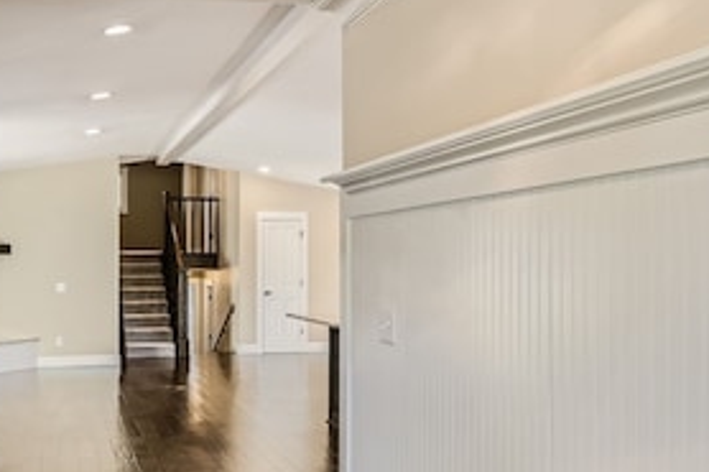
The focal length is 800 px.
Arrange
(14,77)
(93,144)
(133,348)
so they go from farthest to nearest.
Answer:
(133,348) → (93,144) → (14,77)

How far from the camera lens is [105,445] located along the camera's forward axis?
222 inches

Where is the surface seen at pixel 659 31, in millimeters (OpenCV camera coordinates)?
(529, -363, 1571)

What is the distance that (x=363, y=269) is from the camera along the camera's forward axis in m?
2.79

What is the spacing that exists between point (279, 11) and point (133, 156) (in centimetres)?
715

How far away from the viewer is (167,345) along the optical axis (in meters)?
11.3

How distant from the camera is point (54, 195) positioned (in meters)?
9.83

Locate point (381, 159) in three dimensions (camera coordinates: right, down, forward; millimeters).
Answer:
(69, -234, 2535)

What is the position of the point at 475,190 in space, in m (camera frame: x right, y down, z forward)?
(0.28, -0.11, 2.06)

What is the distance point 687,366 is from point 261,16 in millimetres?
3296

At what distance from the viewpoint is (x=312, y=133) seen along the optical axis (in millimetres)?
7448

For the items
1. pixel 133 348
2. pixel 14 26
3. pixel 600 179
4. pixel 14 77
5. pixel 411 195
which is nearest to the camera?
pixel 600 179

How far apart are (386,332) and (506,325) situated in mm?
686

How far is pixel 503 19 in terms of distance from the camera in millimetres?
2061

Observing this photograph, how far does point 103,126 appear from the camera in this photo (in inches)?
297

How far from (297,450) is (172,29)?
3081 millimetres

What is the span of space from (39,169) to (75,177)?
1.53 feet

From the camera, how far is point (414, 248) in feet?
7.90

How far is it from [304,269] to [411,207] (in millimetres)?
9769

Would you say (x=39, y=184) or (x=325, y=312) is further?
(x=325, y=312)

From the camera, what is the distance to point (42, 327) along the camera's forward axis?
981cm

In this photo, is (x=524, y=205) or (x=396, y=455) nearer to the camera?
(x=524, y=205)

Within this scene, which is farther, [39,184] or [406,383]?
[39,184]
